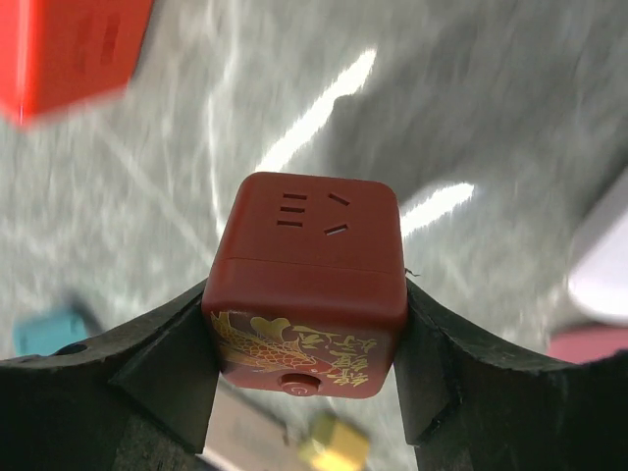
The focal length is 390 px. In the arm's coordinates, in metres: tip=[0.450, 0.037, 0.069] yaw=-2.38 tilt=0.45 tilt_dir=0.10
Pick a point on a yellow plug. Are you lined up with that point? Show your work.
Yellow plug: at (335, 446)
Going straight down, the gripper lands at: (307, 281)
Gap right in the image ≈ 0.001 m
Gap up in the image ≈ -0.193 m
Image right, in the arm's axes = (cos(yaw), sin(yaw)) = (cos(-2.38), sin(-2.38)) = (-0.724, -0.690)
Image up, in the arm's axes = (-sin(yaw), cos(yaw)) = (0.690, -0.724)
Move = gap right * image right + gap up * image up = 0.001 * (-0.724, -0.690) + (-0.193) * (0.690, -0.724) = (-0.134, 0.139) m
Goal = tip + move = (0.450, 0.037) + (-0.134, 0.139) = (0.316, 0.176) m
Length of the move = sqrt((-0.134)^2 + 0.139^2) = 0.193 m
Lined up (within 0.02 m)? 0.193 >= 0.02, so no
